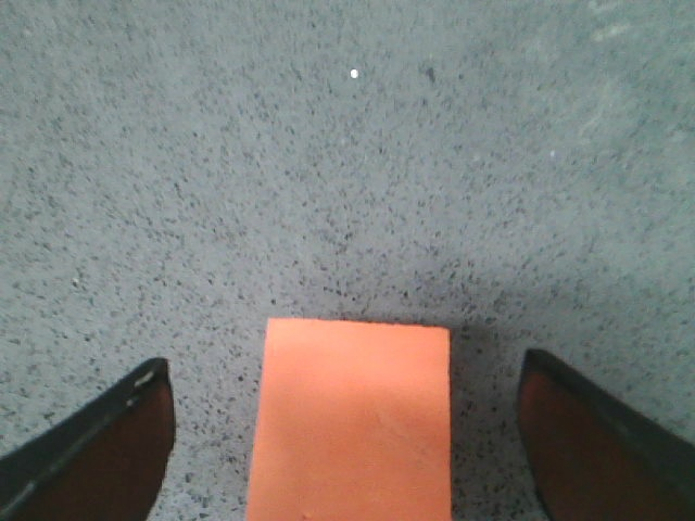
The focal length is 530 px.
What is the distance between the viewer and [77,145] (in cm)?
27.6

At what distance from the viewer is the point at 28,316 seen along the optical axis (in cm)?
23.8

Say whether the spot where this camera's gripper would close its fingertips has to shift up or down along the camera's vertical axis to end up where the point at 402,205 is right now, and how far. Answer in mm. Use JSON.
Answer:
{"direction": "up", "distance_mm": 53}

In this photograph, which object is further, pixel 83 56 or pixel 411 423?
pixel 83 56

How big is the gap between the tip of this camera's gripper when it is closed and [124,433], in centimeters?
4.8

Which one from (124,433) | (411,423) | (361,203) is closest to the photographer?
(124,433)

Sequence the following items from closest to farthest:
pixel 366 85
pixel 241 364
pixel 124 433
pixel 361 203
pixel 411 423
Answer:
1. pixel 124 433
2. pixel 411 423
3. pixel 241 364
4. pixel 361 203
5. pixel 366 85

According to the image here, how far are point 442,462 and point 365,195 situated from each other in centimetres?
14.1

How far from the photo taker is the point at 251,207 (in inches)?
10.30

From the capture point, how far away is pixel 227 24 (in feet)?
1.028

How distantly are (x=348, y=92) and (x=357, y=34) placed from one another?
44mm

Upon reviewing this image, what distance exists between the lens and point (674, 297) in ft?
0.797

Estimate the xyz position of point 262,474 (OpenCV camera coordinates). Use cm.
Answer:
(-2.3, 6.5, 15.5)

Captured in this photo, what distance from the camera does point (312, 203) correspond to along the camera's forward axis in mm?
263

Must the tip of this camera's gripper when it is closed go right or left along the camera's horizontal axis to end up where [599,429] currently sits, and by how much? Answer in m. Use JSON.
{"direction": "right", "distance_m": 0.036}

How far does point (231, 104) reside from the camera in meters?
0.288

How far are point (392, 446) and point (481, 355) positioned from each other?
0.087 m

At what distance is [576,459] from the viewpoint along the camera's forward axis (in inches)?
3.56

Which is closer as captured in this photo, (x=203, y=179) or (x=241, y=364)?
(x=241, y=364)

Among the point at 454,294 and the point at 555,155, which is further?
the point at 555,155

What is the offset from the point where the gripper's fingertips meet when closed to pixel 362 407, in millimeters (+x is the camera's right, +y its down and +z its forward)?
(3, 17, 46)

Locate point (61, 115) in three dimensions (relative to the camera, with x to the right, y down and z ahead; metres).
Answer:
(-0.149, -0.070, 0.284)

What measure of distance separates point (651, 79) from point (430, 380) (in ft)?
0.766

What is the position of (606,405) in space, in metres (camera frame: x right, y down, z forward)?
(0.044, 0.026, 0.090)

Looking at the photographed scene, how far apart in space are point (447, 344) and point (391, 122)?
148mm

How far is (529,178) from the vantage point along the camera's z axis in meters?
0.269

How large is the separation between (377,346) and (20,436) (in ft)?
0.507
